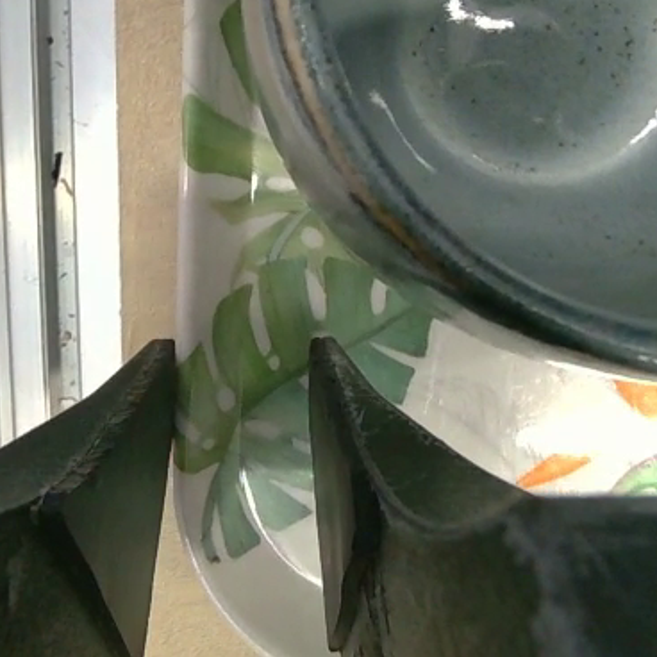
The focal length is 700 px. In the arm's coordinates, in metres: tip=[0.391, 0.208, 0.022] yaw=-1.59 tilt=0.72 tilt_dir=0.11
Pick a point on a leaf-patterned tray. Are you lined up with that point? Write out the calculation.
Leaf-patterned tray: pixel (266, 281)
Where the gripper would land if lowered straight down: (243, 354)
Offset right in the picture ~ 0.006 m
Offset up in the picture ~ 0.016 m
Picture right, in the arm's axes = (cos(yaw), sin(yaw)) = (cos(-1.59), sin(-1.59)) = (-0.019, -1.000)
Picture up, in the arm's axes = (-sin(yaw), cos(yaw)) = (1.000, -0.019)
Move = offset right * picture right + offset up * picture up = 0.006 * (-0.019, -1.000) + 0.016 * (1.000, -0.019) = (0.016, -0.006) m
New position = tip + move = (0.391, 0.208) + (0.016, -0.006) = (0.407, 0.202) m
Distance to move = sqrt(0.016**2 + (-0.006)**2) = 0.017 m
Lined up (within 0.02 m)? 0.017 < 0.02, so yes
